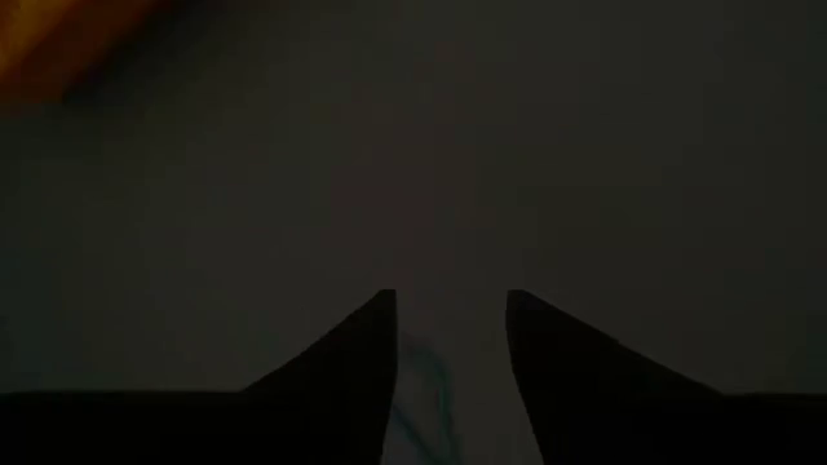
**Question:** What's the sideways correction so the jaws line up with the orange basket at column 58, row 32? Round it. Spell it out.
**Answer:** Left twelve centimetres.

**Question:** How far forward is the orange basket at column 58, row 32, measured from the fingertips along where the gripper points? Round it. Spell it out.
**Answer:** Five centimetres.

